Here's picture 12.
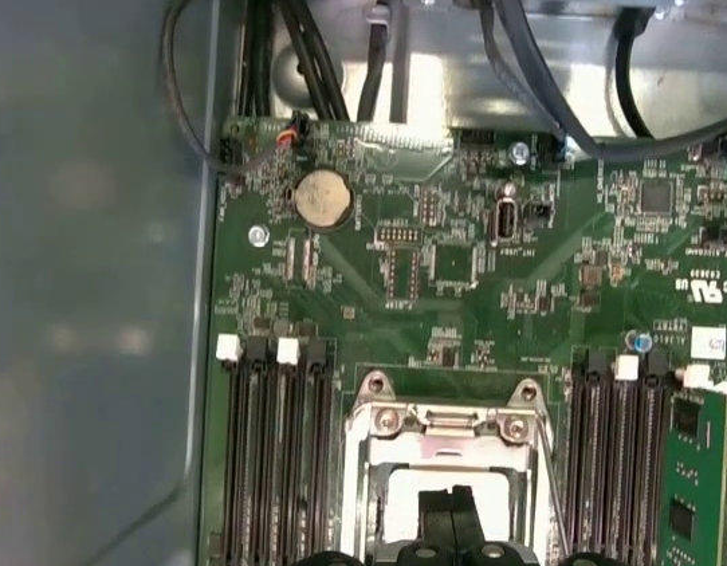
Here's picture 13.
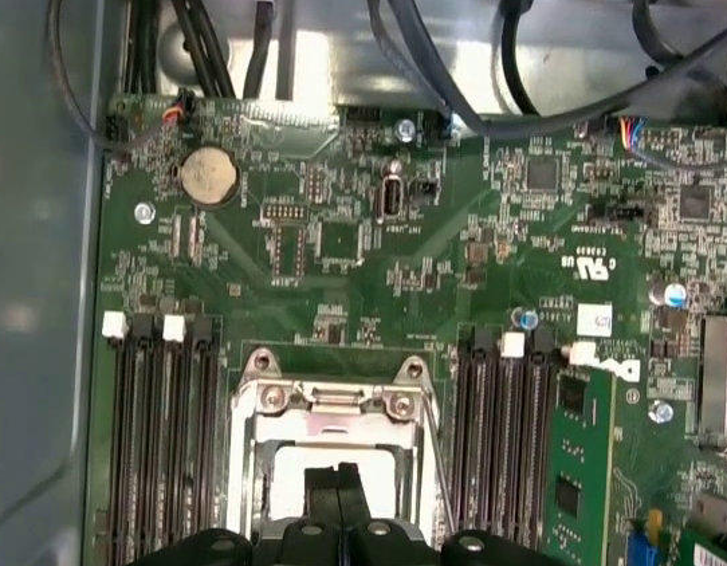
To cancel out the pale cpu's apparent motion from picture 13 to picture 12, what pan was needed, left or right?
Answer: Right.
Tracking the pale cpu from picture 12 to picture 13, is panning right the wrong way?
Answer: Yes.
